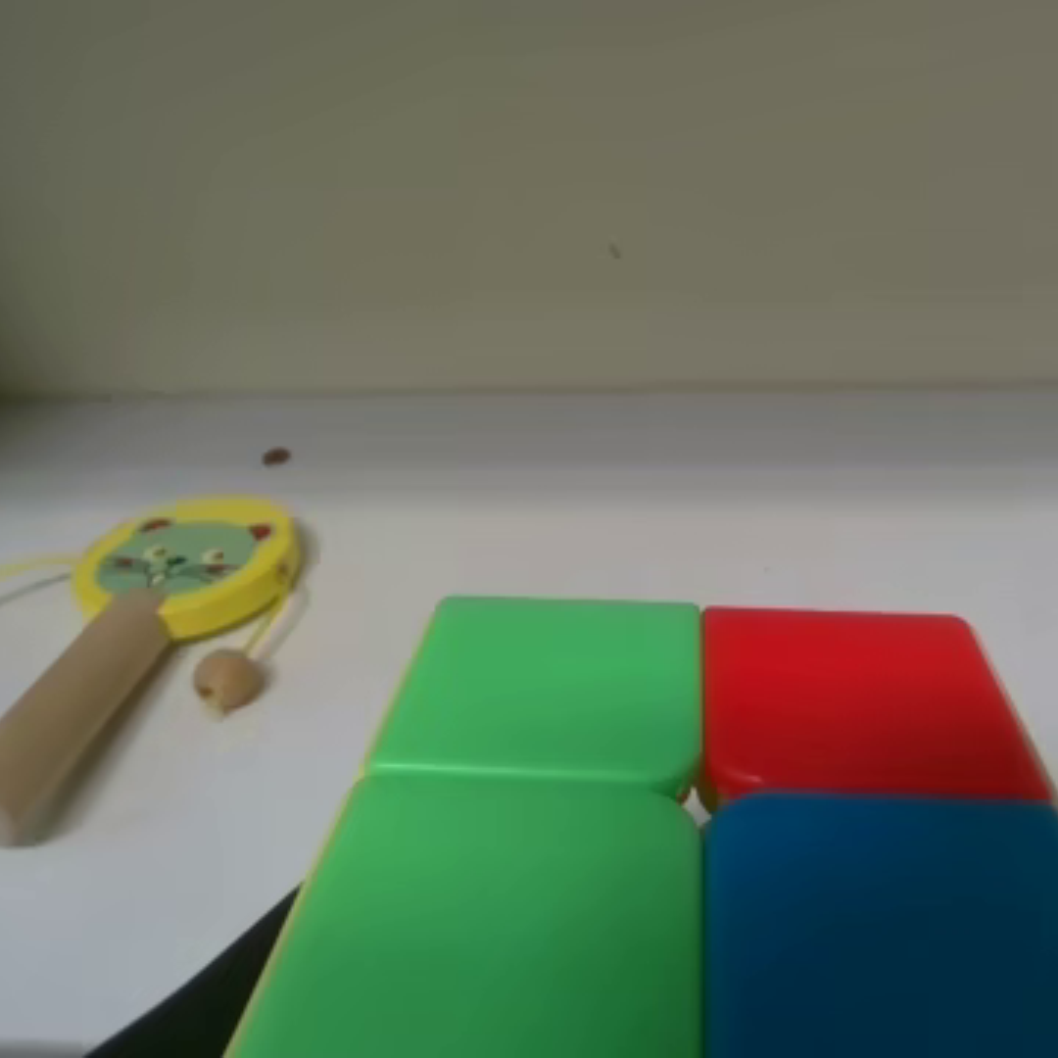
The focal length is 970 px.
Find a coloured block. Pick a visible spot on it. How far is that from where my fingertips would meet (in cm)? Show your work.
Where the fingertips would meet: at (644, 833), depth ≈ 9.9 cm
Coloured block: at (492, 924), depth ≈ 6.1 cm
Ahead = object depth − fingertip depth = 6.1 − 9.9 = -3.8 cm
Right of the fingertips ≈ -1.0 cm
Down from the fingertips ≈ -0.6 cm
Distance = √(ahead² + right² + down²) = √((-3.8)² + (-1.0)² + (-0.6)²) = 4.0 cm
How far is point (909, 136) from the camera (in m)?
0.257
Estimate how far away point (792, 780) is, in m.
0.071
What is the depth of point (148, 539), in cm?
24.0
